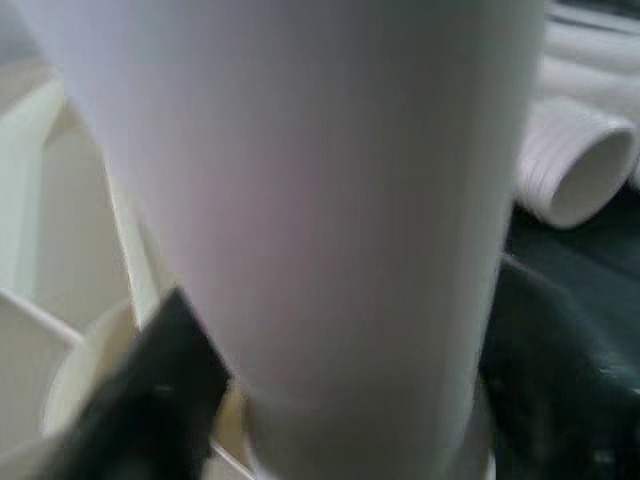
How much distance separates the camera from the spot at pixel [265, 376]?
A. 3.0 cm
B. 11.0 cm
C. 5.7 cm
C
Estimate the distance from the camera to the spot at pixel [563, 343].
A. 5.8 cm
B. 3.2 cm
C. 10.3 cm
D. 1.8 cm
A
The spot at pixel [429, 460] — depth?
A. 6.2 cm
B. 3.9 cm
A
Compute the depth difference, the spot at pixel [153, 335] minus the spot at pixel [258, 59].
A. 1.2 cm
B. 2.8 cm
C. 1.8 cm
B
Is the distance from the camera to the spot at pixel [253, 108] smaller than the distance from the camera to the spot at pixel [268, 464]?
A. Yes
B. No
A
